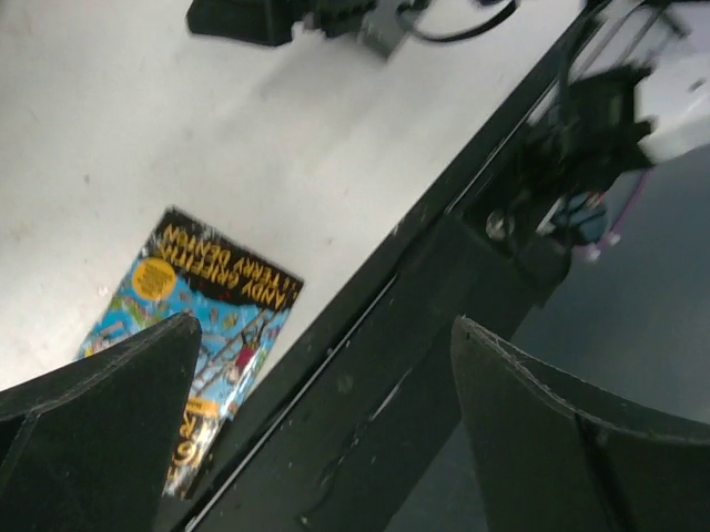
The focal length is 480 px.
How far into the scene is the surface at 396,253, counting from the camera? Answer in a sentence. Its depth is about 18.4 inches.
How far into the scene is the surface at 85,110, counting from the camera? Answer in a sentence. Its depth is about 15.8 inches.
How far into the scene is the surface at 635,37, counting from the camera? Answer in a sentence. Its depth is about 23.6 inches.
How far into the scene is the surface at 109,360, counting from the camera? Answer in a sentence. Its depth is about 3.9 inches.
